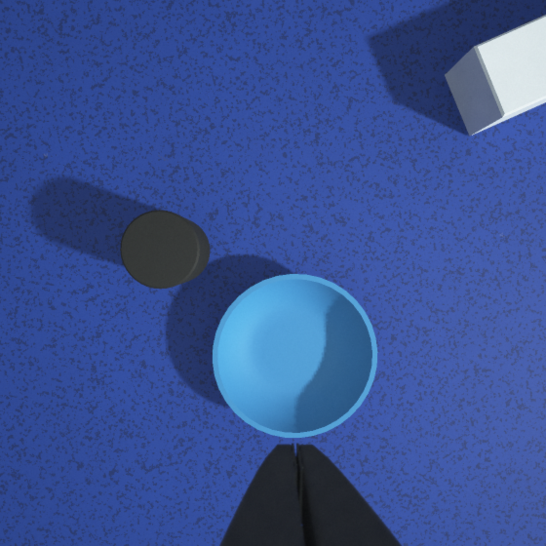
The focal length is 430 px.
left/right + up/down from the tool axis to the cylinder seen at column 164, row 250
[cm]
=> left 6.0, up 6.1
How far should the hand move laterally to line up with the bowl seen at column 294, row 356, in cm?
=> right 0.9
do i go right to grab the point at column 89, row 161?
=> no
Distance of the point at column 174, row 74 from the gripper fingertips, in cm? Leave out the unit.
=> 23.1
From the fingertips, how far forward (along the gripper axis) is the cylinder seen at column 164, row 250, in cm? Leave out the unit.
=> 9.5
Give me the in-plane correction for aiming the gripper at the point at column 84, row 55. [cm]
=> left 11.8, up 17.6
